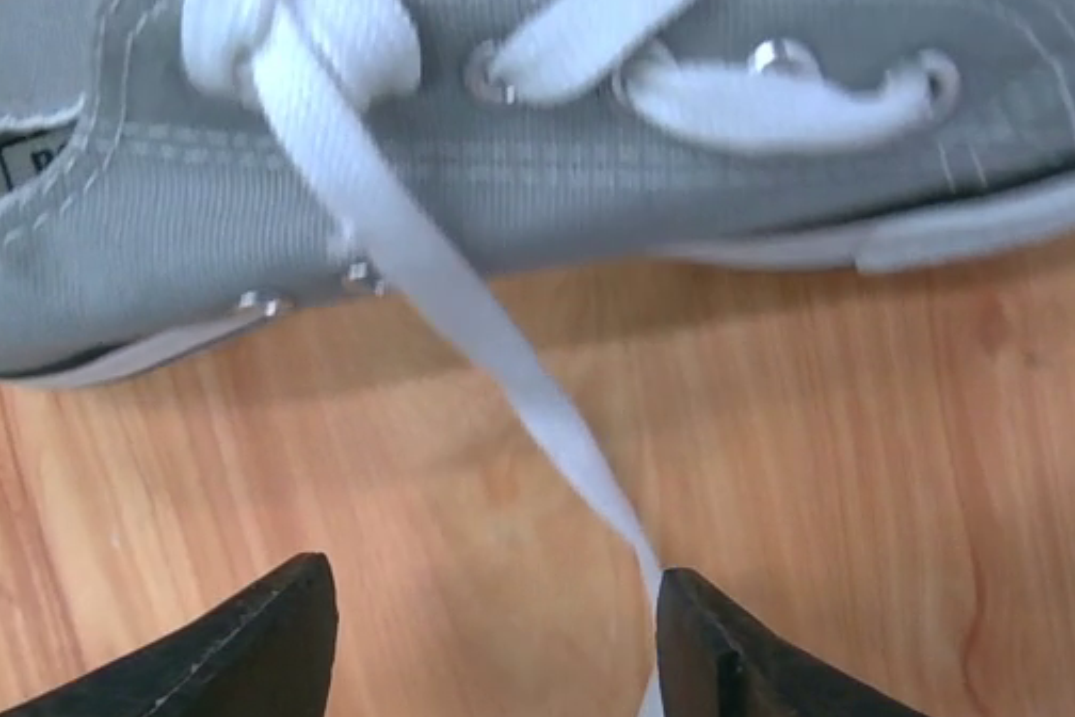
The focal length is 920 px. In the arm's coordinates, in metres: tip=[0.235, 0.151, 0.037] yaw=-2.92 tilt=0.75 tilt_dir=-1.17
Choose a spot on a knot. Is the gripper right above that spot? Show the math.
Knot: pixel (327, 13)
Going straight down, the gripper lands at: (521, 546)
Gap right in the image ~ -0.006 m
Gap up in the image ~ 0.072 m
Image right, in the arm's axes = (cos(yaw), sin(yaw)) = (cos(-2.92), sin(-2.92)) = (-0.976, -0.220)
Image up, in the arm's axes = (-sin(yaw), cos(yaw)) = (0.220, -0.976)
Move = gap right * image right + gap up * image up = -0.006 * (-0.976, -0.220) + 0.072 * (0.220, -0.976) = (0.022, -0.069) m
Goal = tip + move = (0.235, 0.151) + (0.022, -0.069) = (0.257, 0.082) m
Distance to move = sqrt(0.022**2 + (-0.069)**2) = 0.072 m
Lined up (within 0.02 m)? 0.072 >= 0.02, so no
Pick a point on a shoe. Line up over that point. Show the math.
Shoe: pixel (156, 152)
Going straight down, the gripper lands at: (521, 546)
Gap right in the image ~ -0.036 m
Gap up in the image ~ 0.062 m
Image right, in the arm's axes = (cos(yaw), sin(yaw)) = (cos(-2.92), sin(-2.92)) = (-0.976, -0.220)
Image up, in the arm's axes = (-sin(yaw), cos(yaw)) = (0.220, -0.976)
Move = gap right * image right + gap up * image up = -0.036 * (-0.976, -0.220) + 0.062 * (0.220, -0.976) = (0.049, -0.053) m
Goal = tip + move = (0.235, 0.151) + (0.049, -0.053) = (0.284, 0.098) m
Distance to move = sqrt(0.049**2 + (-0.053)**2) = 0.072 m
Lined up before the move (within 0.02 m)? 0.072 >= 0.02, so no
